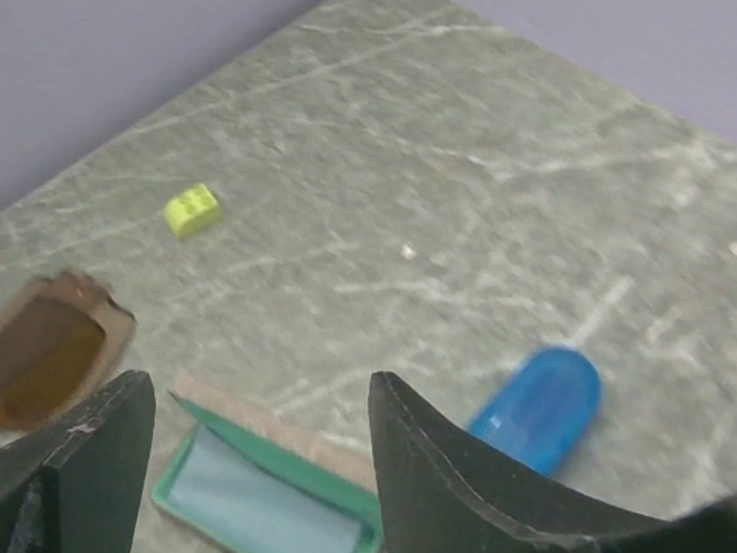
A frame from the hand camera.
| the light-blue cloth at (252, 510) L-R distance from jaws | left by 1.4 centimetres |
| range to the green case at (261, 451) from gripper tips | 30.3 centimetres |
